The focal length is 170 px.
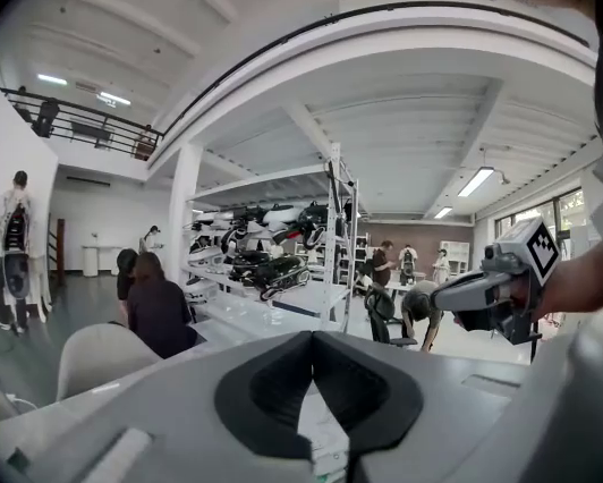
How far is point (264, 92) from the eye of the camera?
49.52 inches

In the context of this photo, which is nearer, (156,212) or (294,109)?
(294,109)

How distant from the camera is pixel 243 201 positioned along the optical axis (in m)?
2.11

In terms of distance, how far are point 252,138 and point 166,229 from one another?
15.063 feet

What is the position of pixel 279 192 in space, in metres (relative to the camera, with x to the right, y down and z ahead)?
(-0.217, -0.481, 1.632)

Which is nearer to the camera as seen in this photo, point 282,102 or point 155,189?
point 282,102

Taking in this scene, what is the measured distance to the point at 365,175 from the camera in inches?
132.09

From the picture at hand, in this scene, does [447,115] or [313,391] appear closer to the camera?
[313,391]

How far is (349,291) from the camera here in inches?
58.54

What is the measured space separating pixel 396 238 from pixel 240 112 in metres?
5.46

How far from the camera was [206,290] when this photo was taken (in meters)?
1.98

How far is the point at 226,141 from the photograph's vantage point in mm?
2556

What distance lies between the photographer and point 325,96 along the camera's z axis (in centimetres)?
156.8

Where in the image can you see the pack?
(324,437)

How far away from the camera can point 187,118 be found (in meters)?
1.96

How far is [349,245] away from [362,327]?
6.902 feet

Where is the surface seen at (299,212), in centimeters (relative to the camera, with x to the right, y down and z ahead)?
(-1.3, -21.3, 124.3)

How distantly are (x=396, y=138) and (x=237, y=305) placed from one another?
121.71 inches
